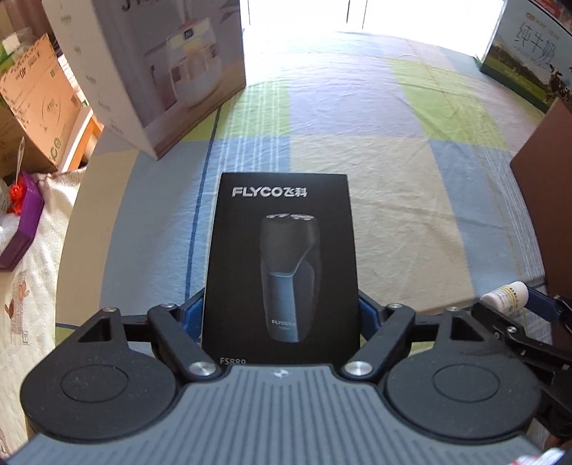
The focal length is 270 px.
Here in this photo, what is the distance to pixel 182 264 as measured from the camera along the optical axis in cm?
18.0

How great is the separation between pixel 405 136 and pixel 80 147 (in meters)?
1.018

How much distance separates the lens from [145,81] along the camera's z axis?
0.508ft

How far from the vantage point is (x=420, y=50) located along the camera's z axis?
1.119ft

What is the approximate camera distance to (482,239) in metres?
0.189

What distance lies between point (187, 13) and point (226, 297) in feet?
0.649

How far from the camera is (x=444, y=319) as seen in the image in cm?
7.8

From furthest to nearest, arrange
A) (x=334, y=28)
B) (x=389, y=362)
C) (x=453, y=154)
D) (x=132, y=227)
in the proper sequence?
(x=334, y=28), (x=453, y=154), (x=132, y=227), (x=389, y=362)

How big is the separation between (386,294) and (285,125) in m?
0.172

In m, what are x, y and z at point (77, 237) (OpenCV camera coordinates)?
(-0.181, 0.008, 0.186)

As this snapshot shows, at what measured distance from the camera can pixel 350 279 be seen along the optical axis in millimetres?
120

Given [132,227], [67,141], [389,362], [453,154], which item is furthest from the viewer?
[67,141]

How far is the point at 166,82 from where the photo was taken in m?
0.173

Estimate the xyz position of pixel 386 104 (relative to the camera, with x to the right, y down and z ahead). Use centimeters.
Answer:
(11.7, -13.7, 25.9)

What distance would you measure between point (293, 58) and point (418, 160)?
8.19 inches

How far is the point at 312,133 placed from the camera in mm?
234

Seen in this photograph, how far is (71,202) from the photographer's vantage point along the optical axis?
510 mm

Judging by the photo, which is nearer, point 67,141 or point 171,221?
point 171,221

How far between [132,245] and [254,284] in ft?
0.405

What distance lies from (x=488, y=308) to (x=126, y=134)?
34.5 centimetres

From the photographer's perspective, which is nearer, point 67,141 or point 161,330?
point 161,330

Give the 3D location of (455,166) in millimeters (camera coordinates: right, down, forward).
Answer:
(176, -63, 223)
